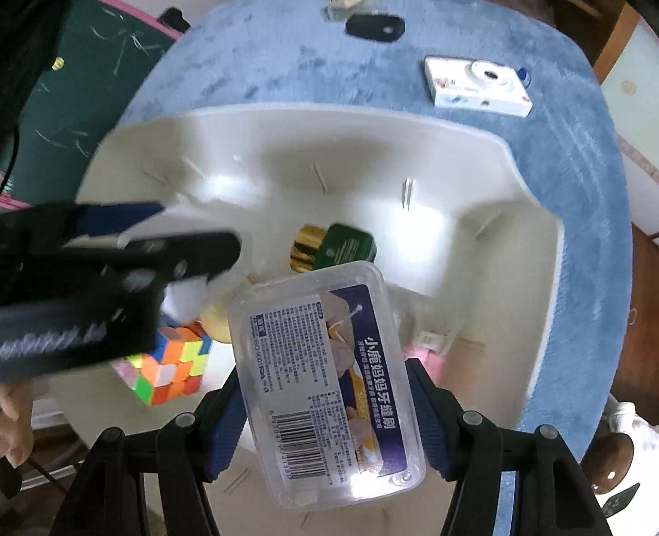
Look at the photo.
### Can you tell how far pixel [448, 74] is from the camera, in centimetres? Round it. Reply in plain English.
The depth of pixel [448, 74] is 17 cm.

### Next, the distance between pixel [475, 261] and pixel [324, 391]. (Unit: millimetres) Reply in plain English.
The 3D distance between pixel [475, 261] and pixel [324, 391] comes to 130 mm.

